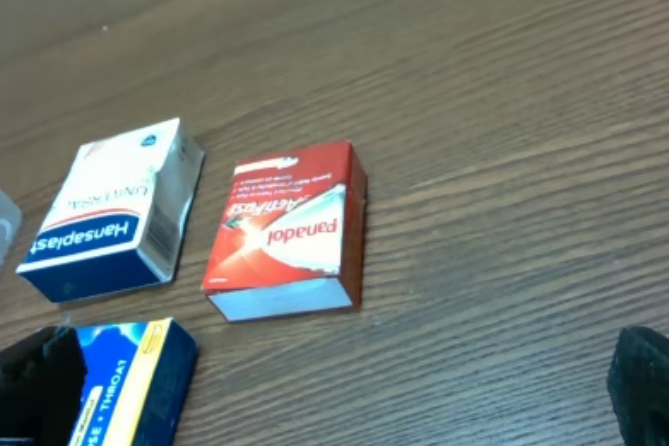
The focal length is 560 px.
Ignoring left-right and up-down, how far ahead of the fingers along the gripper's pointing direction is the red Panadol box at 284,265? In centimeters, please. The forward offset of the red Panadol box at 284,265 from the gripper's fingertips along the approach axis is 13.9 centimeters.
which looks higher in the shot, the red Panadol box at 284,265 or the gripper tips In the shot, the red Panadol box at 284,265 appears higher than the gripper tips.
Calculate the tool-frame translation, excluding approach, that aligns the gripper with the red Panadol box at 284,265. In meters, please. In gripper coordinates, pointing the fingers straight at the red Panadol box at 284,265 calls for a shift of 0.026 meters left and 0.081 meters down.
